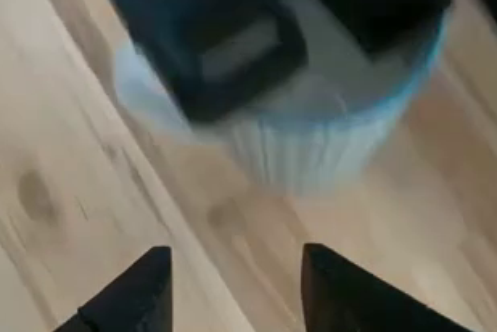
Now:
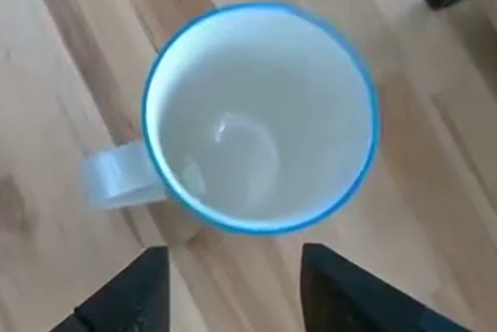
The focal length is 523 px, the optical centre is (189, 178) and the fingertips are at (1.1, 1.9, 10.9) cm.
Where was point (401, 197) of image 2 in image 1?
[418, 152]
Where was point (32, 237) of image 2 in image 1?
[60, 225]
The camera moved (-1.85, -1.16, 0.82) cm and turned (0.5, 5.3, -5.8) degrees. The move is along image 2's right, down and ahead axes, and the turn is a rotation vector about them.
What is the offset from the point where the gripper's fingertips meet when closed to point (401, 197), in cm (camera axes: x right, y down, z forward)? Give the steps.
In image 1: (418, 152)
Lens distortion: small
With the camera's turn undone = (418, 152) rotated by (-0.5, -5.3, 5.8) degrees = (364, 177)
Shift in x = 364 - 401 = -37 px
Pixels from centre = 364 - 189 = 175 px
Depth = (focal length × move right - pixels from centre × move ahead) / shift = (523 × (-1.85) - 175 × 0.82) / (-37) = (-967.55 - 143.5) / (-37) = -1111.05 / (-37) = 30.0 cm
Right of the camera = (x - centre x) × depth / focal length = (401 - 189) × 30.0 / 523 = 12.2 cm
Down from the camera = (y - centre y) × depth / focal length = (197 - 178) × 30.0 / 523 = 1.1 cm
From the fingertips = (right, down, depth) - fingertips = (12.2, 1.1, 30.0) - (1.1, 1.9, 10.9) = (11.1, -0.8, 19.1) cm
If I closed now, would that point be between the fingertips? no
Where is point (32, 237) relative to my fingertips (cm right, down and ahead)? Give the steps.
In image 1: (60, 225)
Lens distortion: small
With the camera's turn undone = (60, 225) rotated by (-0.5, -5.3, 5.8) degrees = (3, 215)
Shift in x = 3 - 32 = -29 px
Pixels from centre = 3 - 189 = -186 px
Depth = (focal length × move right - pixels from centre × move ahead) / shift = (523 × (-1.85) - (-186) × 0.82) / (-29) = (-967.55 - (-152.52)) / (-29) = -815.03 / (-29) = 28.1 cm
Right of the camera = (x - centre x) × depth / focal length = (32 - 189) × 28.1 / 523 = -8.4 cm
Down from the camera = (y - centre y) × depth / focal length = (237 - 178) × 28.1 / 523 = 3.2 cm
From the fingertips = (right, down, depth) - fingertips = (-8.4, 3.2, 28.1) - (1.1, 1.9, 10.9) = (-9.5, 1.3, 17.2) cm
If I closed now, would that point be between the fingertips? no
